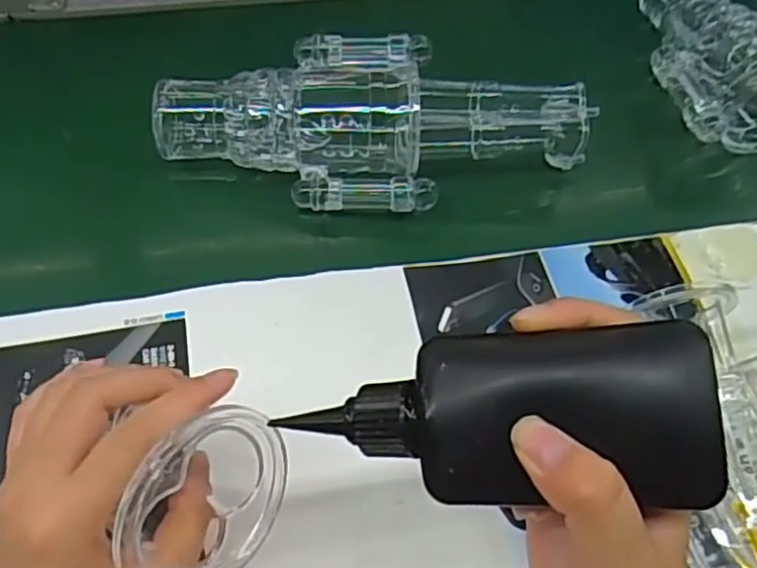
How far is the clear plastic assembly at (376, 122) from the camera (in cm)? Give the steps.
Edges: (152, 116), (596, 116)
Real size ≈ 31.0 cm
Size in the image = 596 - 152 = 444 px
Focal length ≈ 680 px
Distance = focal length × real size / size in the image = 680 × 31.0 / 444 = 47.5 cm
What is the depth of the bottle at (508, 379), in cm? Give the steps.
Edges: (270, 420), (723, 420)
Real size ≈ 14.6 cm
Size in the image = 723 - 270 = 453 px
Distance = focal length × real size / size in the image = 680 × 14.6 / 453 = 21.9 cm
